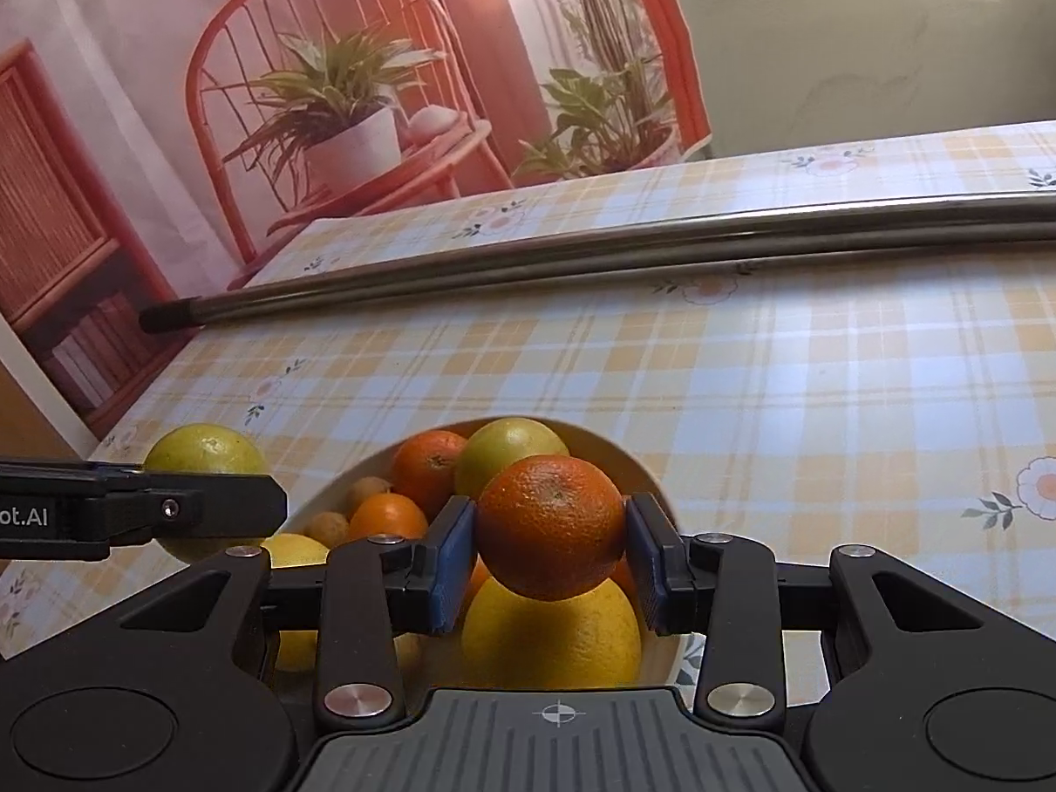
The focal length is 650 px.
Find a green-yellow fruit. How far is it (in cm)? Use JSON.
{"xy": [510, 438], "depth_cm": 24.7}
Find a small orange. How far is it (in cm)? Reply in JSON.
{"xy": [389, 512], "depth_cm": 25.2}
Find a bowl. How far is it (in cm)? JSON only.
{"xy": [660, 662], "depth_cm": 17.8}
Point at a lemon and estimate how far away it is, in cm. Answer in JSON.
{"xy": [515, 642], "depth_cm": 16.6}
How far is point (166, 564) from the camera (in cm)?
32.9
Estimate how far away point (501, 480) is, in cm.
13.4
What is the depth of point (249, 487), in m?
0.174
